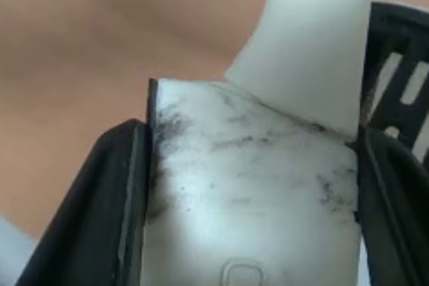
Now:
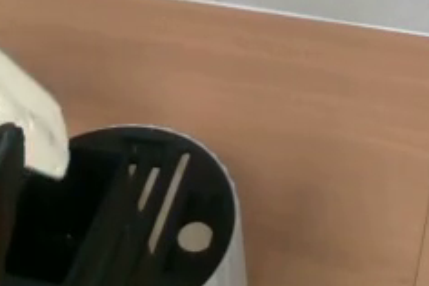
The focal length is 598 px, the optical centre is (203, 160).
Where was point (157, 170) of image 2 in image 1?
[426, 65]
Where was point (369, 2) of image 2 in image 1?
out of view
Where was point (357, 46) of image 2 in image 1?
out of view
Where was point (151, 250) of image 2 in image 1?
[421, 152]
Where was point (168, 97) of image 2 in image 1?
out of view
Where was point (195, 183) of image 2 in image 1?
out of view
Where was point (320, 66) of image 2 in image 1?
out of view
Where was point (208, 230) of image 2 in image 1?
out of view
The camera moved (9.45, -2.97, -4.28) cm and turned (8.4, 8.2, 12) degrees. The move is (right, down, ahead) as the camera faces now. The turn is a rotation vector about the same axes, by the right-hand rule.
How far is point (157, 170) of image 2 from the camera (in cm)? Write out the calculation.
In image 1: (426, 65)
Lens distortion: small
Corrected for the turn = (426, 65) rotated by (-8.4, -8.2, -12) degrees = (316, 122)
Parallax in x = 316 - 157 = 159 px
Pixels from centre = 316 - 203 = 113 px
Depth = (focal length * move right - pixels from centre * move ahead) / parallax = (598 * 9.45 - 113 * (-4.28)) / 159 = (5651.1 - (-483.64)) / 159 = 6134.74 / 159 = 38.6 cm
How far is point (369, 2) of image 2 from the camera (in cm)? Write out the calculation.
In image 1: out of view, so can't triangulate
Depth by eye ~ 74.7 cm
